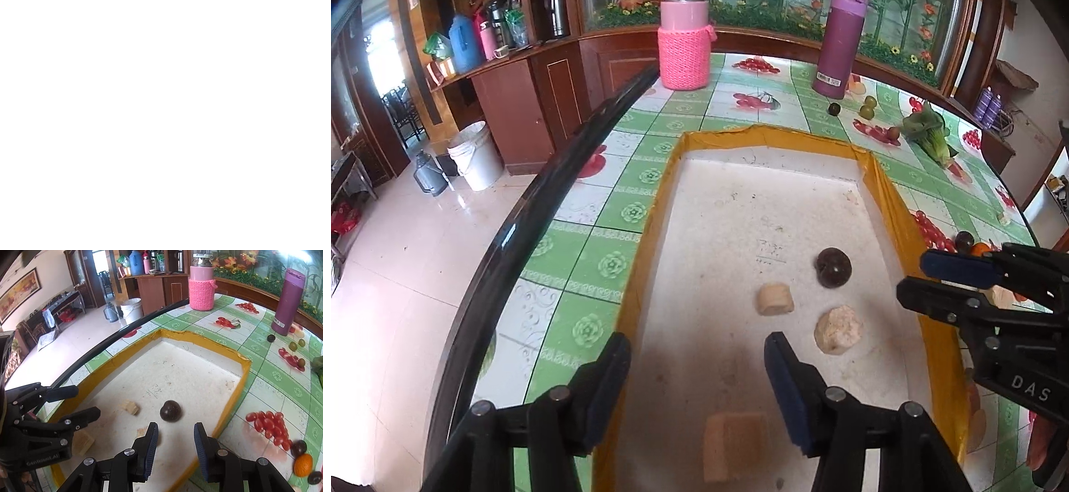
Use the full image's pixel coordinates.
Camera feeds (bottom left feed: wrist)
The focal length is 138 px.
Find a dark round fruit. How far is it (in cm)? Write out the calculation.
Location: (170, 410)
Edge pixels: (166, 421), (177, 402)
Size in the image = √((177 − 166)² + (421 − 402)²) = 22 px
Actual size ≈ 2.7 cm
Depth = focal length × actual size ÷ size in the image = 138 × 2.7 ÷ 22 = 16.9 cm
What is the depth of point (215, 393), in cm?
19.7
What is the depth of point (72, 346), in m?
1.679
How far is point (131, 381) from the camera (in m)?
0.219
